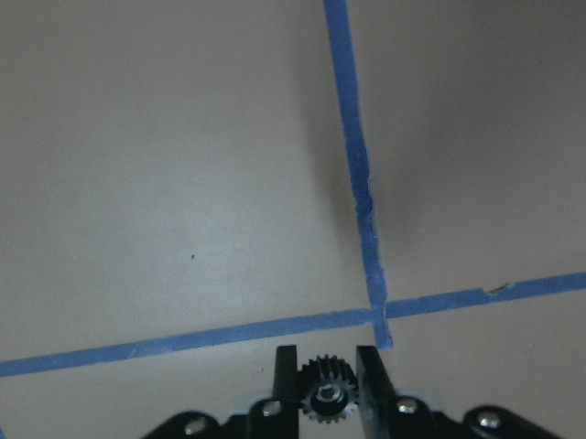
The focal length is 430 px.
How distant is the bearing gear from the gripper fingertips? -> 20 mm
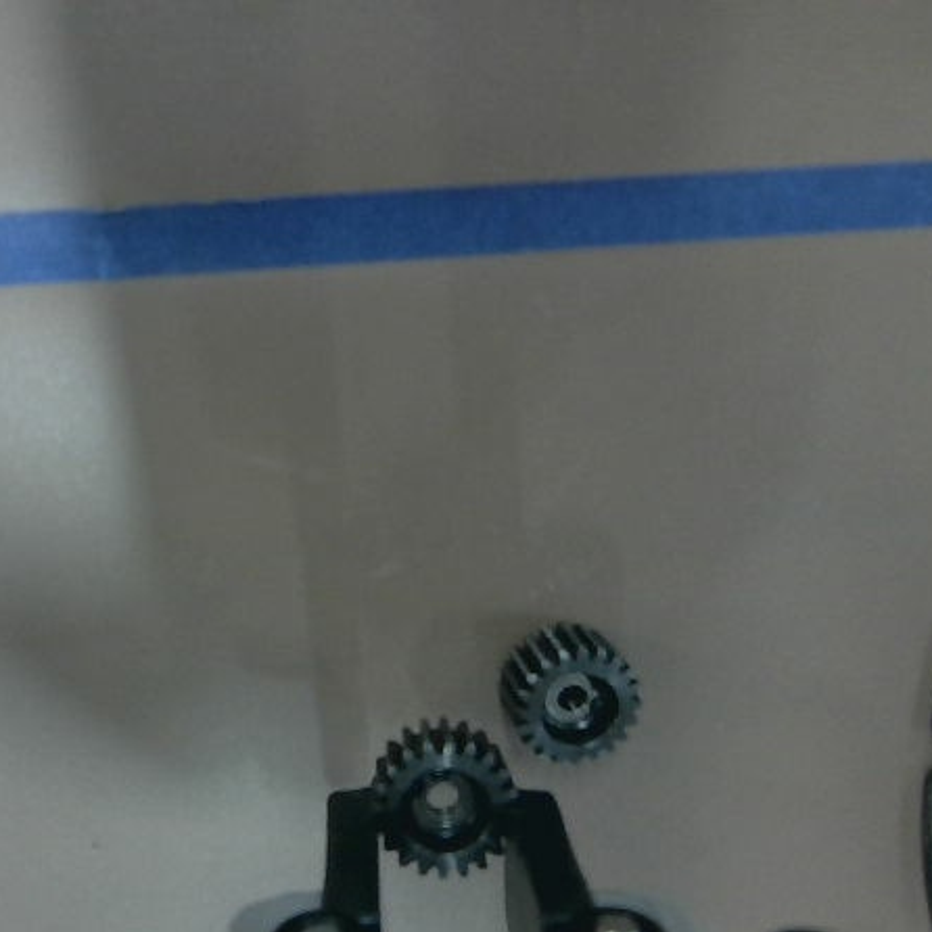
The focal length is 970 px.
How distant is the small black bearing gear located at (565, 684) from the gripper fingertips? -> 35 mm
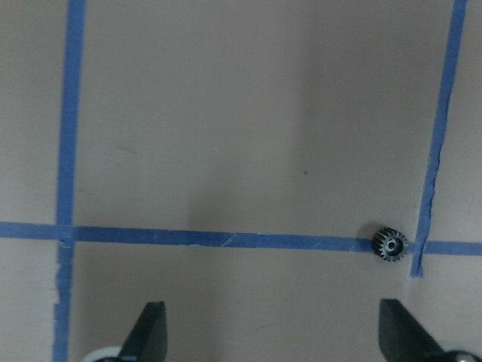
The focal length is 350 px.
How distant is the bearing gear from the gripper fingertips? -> 106 mm
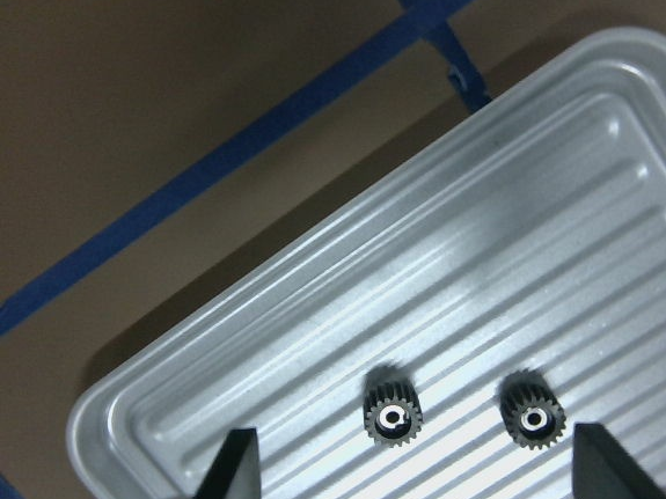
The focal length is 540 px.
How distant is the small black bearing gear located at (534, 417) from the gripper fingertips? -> 62 mm
